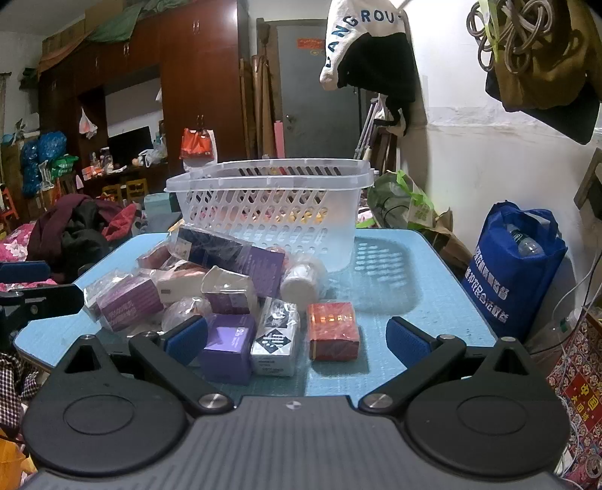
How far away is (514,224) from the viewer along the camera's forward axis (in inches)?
22.35

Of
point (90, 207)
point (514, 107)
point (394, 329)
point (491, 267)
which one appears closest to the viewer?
point (394, 329)

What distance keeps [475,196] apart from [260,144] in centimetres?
222.5

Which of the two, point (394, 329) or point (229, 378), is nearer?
point (394, 329)

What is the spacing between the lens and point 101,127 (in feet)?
8.33

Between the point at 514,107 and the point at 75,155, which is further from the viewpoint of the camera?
the point at 75,155

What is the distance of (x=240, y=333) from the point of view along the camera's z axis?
212mm

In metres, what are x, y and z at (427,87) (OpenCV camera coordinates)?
(0.596, -0.759, 1.030)

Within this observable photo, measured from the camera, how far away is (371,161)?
72.00 inches

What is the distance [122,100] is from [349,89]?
2636 millimetres

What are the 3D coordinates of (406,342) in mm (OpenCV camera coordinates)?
(46, 38, 108)

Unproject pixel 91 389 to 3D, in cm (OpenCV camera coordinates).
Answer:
(-5.1, 3.3, 4.8)

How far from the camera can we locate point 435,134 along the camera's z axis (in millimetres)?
1057

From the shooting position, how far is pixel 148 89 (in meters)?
2.48

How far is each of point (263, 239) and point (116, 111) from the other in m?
3.53

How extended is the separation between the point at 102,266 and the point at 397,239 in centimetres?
53.3

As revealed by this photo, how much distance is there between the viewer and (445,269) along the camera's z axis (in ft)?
1.19

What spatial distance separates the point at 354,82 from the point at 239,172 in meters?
1.01

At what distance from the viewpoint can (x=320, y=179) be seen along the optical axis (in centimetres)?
30.5

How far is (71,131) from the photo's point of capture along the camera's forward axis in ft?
7.15

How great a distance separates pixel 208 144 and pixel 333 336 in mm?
2435

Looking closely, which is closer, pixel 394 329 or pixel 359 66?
pixel 394 329

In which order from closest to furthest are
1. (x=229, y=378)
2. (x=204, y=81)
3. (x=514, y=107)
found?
(x=229, y=378), (x=514, y=107), (x=204, y=81)
